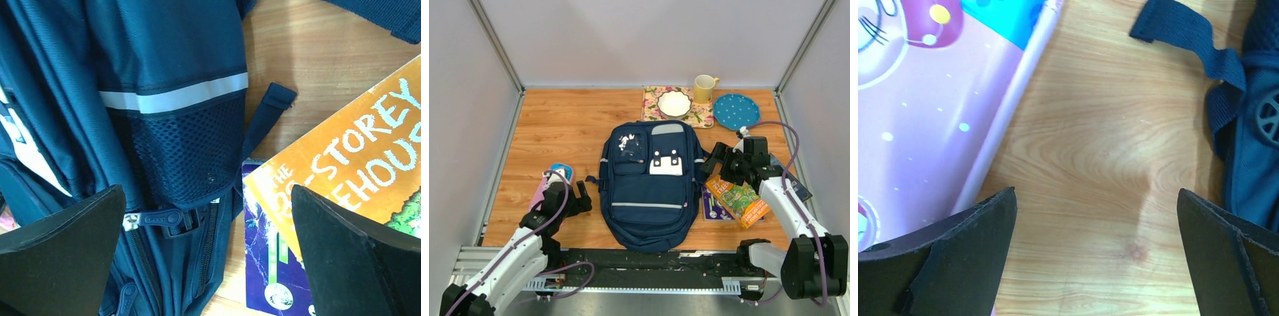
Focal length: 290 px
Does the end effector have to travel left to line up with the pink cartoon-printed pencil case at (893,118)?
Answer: yes
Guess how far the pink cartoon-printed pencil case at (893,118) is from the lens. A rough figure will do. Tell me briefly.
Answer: Roughly 10 centimeters from the viewpoint.
